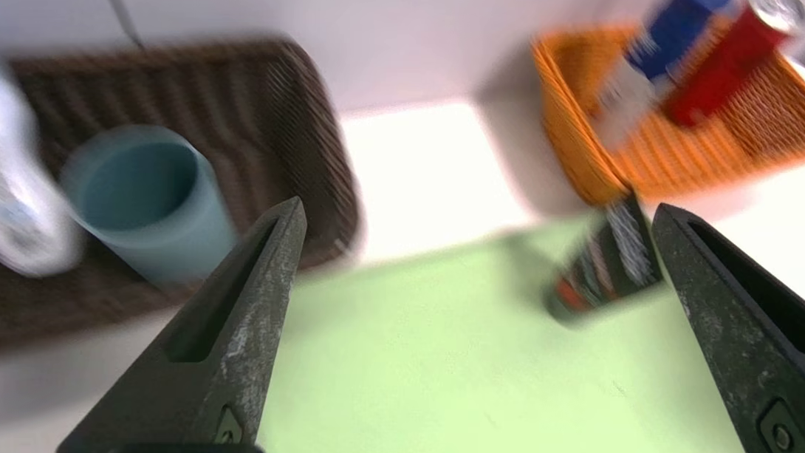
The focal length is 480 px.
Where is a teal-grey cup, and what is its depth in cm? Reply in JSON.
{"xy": [137, 179], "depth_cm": 30.6}
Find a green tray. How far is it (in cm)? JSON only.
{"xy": [439, 387], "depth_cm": 36.3}
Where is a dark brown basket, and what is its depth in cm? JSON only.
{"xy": [235, 94], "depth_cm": 38.2}
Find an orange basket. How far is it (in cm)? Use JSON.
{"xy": [774, 128], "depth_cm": 51.8}
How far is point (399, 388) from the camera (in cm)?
35.7
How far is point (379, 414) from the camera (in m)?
0.345
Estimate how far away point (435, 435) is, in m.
0.345
